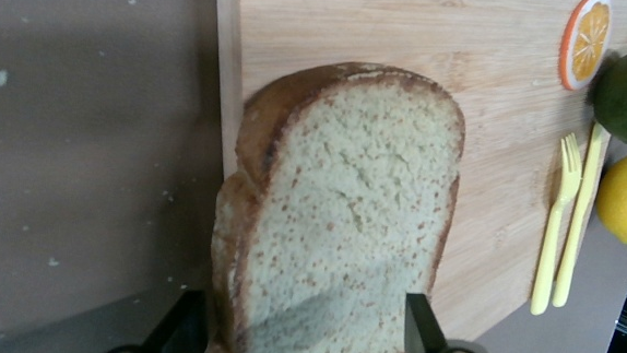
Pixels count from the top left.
How far is the orange slice from where the fingertips are? Reply in plain English. -> Distance from the fingertips to the orange slice: 0.231 metres.
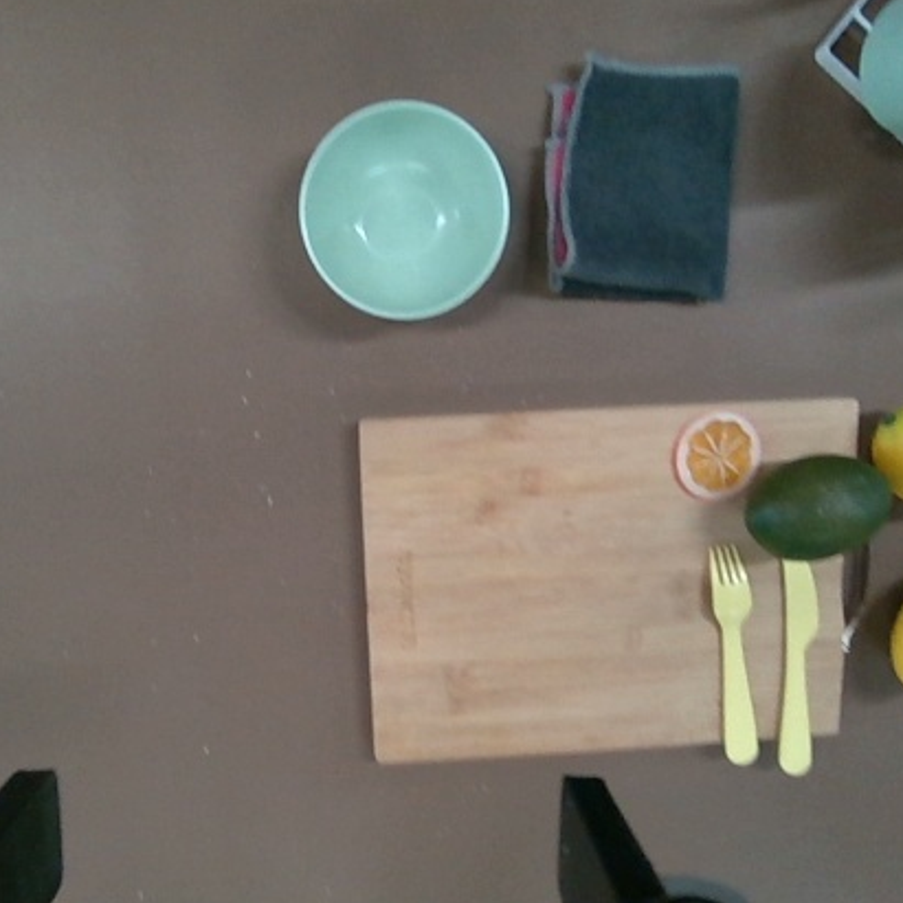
How far is the avocado from where the fingertips are? Reply in plain English. -> Distance from the fingertips to the avocado: 0.443 metres.
